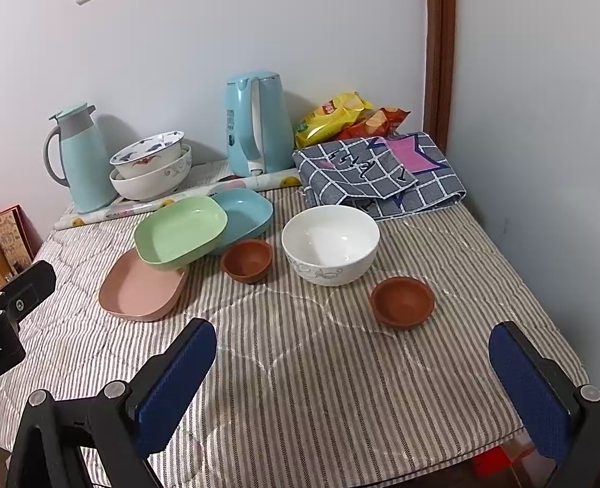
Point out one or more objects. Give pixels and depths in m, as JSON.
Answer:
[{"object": "worktop", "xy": [347, 396], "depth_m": 0.292}]

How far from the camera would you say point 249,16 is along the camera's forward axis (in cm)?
56.4

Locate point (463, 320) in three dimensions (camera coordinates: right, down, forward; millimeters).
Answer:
(189, 92, 334)

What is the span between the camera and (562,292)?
1.297 ft

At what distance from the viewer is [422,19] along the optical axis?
582mm

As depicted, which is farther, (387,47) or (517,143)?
(387,47)

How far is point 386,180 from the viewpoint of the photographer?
52.5 centimetres

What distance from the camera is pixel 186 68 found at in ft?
2.021

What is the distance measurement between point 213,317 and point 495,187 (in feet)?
1.877

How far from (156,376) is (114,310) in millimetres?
400

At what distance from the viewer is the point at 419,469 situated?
22.5cm

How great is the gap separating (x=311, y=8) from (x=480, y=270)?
2.042 feet

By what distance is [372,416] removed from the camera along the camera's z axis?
0.891 feet

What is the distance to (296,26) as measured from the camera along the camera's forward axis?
0.587 m

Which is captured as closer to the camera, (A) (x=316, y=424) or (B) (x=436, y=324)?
(A) (x=316, y=424)

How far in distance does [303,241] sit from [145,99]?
54.5cm

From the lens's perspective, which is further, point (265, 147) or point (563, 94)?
point (265, 147)

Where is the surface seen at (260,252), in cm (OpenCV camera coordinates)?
(-5.4, 1.2, 44.3)
